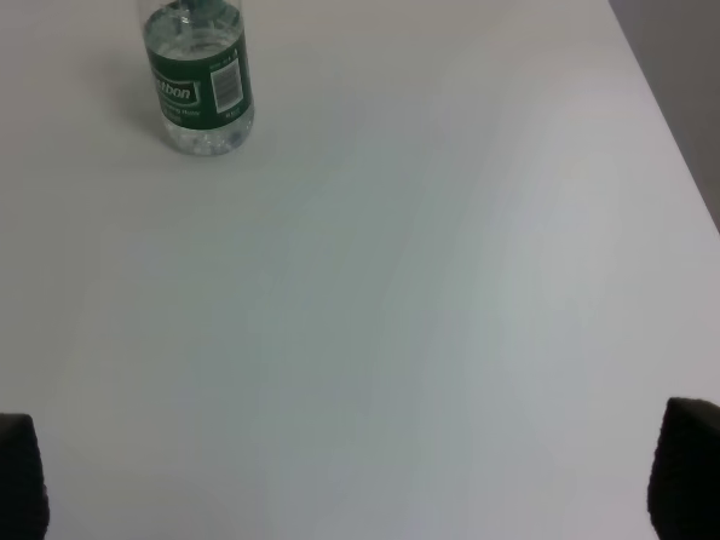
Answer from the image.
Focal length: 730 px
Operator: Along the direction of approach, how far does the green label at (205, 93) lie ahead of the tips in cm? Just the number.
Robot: 36.4
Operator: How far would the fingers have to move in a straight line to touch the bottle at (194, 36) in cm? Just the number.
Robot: 36.6
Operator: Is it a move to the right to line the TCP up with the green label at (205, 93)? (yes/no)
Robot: no
